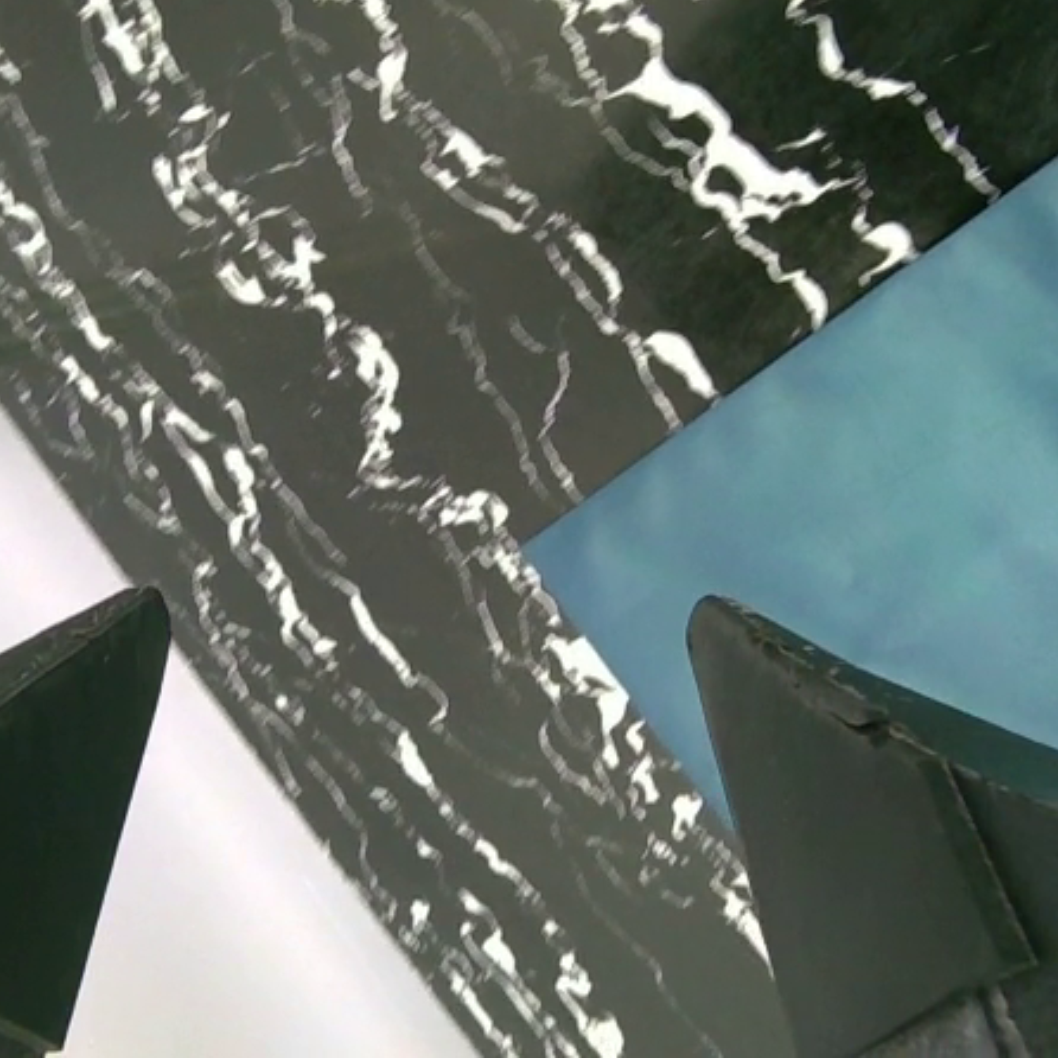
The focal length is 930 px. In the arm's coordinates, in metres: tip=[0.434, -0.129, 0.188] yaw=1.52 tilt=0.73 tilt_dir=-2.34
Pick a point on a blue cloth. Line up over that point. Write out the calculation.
Blue cloth: at (950, 489)
Where the gripper would land: (753, 377)
Error right in the image ~ 0.060 m
Error up in the image ~ -0.022 m
Image right, in the arm's axes = (cos(yaw), sin(yaw)) = (cos(1.52), sin(1.52)) = (0.051, 0.999)
Image up, in the arm's axes = (-sin(yaw), cos(yaw)) = (-0.999, 0.051)
Move = error right * image right + error up * image up = 0.060 * (0.051, 0.999) + (-0.022) * (-0.999, 0.051) = (0.025, 0.059) m
New position = tip + move = (0.434, -0.129) + (0.025, 0.059) = (0.459, -0.070) m
Length of the move = sqrt(0.025**2 + 0.059**2) = 0.064 m
Lined up before the move (within 0.02 m)? 0.064 >= 0.02, so no
